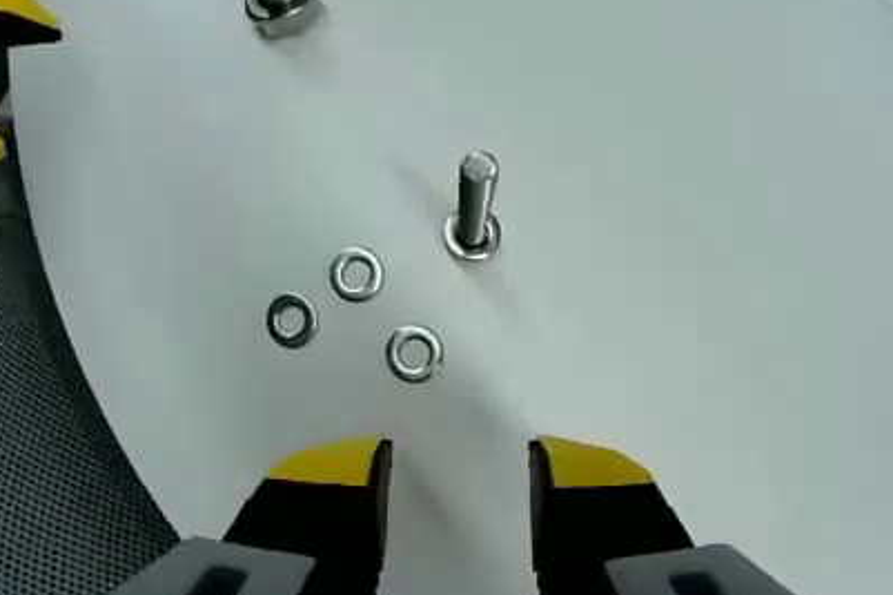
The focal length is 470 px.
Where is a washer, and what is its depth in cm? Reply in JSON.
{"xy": [415, 335], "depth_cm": 16.2}
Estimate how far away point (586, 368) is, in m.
0.16
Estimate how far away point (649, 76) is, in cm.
19.1
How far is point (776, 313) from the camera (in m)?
0.16
